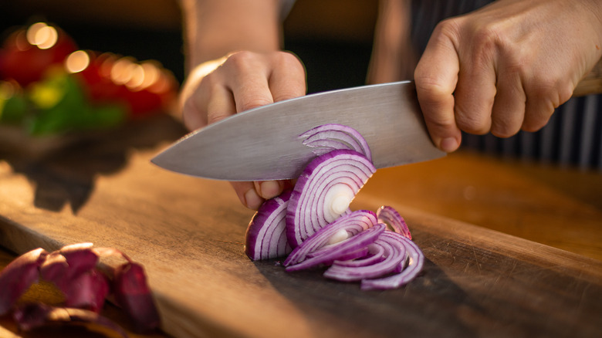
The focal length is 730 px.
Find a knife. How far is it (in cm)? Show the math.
Location: (297, 116)
Edges: (151, 160), (420, 116)
Span in the image = √((420 − 151)² + (160 − 116)²) = 273 px
True span ≈ 18.5 cm
Depth = focal length × true span / span in the image = 730 × 18.5 / 273 = 49.5 cm
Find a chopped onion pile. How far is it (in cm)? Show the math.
Location: (335, 220)
Edges: (298, 181), (401, 285)
Span in the image = √((401 − 298)² + (285 − 181)²) = 146 px
True span ≈ 9.5 cm
Depth = focal length × true span / span in the image = 730 × 9.5 / 146 = 47.5 cm
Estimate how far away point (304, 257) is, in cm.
47.0
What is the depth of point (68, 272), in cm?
42.1
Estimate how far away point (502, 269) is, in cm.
46.9
